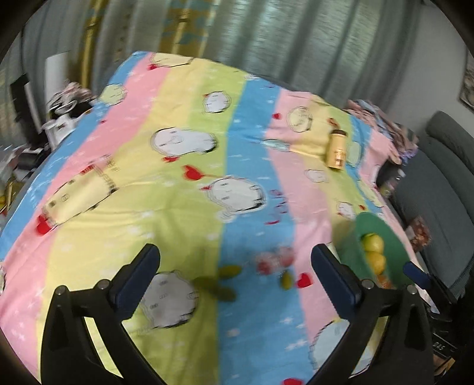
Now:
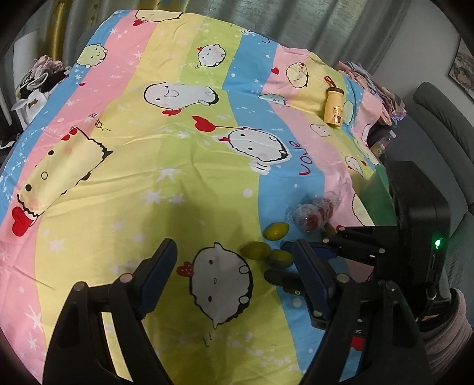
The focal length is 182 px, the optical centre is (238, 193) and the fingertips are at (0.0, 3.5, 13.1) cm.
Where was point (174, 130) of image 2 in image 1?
[163, 178]
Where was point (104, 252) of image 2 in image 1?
[97, 259]
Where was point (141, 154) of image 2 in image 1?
[134, 196]
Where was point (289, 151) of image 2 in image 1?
[267, 200]
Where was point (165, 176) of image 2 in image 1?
[146, 217]
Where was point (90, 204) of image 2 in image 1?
[93, 226]
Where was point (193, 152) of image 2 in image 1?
[171, 199]
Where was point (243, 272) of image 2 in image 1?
[190, 297]
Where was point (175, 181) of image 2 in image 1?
[152, 221]
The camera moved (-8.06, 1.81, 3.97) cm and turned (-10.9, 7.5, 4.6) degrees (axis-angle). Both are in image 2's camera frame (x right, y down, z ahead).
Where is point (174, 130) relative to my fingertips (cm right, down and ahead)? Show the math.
In image 1: (163, 178)
Lens distortion: small
Corrected for the turn = (163, 178) rotated by (10.9, -7.5, -4.6) degrees = (128, 148)
Disparity in x = 128 - 174 = -46 px
Pixels from centre = 128 - 238 = -110 px
Depth = (focal length × move right - pixels from centre × move ahead) / disparity = (182 × (-8.06) - (-110) × 3.97) / (-46) = (-1466.92 - (-436.7)) / (-46) = -1030.22 / (-46) = 22.4 cm
Right of the camera ≈ -8.5 cm
Down from the camera ≈ -8.5 cm
From the fingertips = (right, down, depth) - fingertips = (-8.5, -8.5, 22.4) - (0.0, 3.5, 13.1) = (-8.5, -12.0, 9.3) cm
Between the fingers? no
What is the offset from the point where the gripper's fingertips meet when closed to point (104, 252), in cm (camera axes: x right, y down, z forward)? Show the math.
In image 1: (97, 259)
Lens distortion: too large to triangulate
Estimated depth ≈ 11.5 cm
Right of the camera ≈ -11.1 cm
Down from the camera ≈ 4.9 cm
From the fingertips = (right, down, depth) - fingertips = (-11.1, 4.9, 11.5) - (0.0, 3.5, 13.1) = (-11.1, 1.4, -1.6) cm
Between the fingers? no
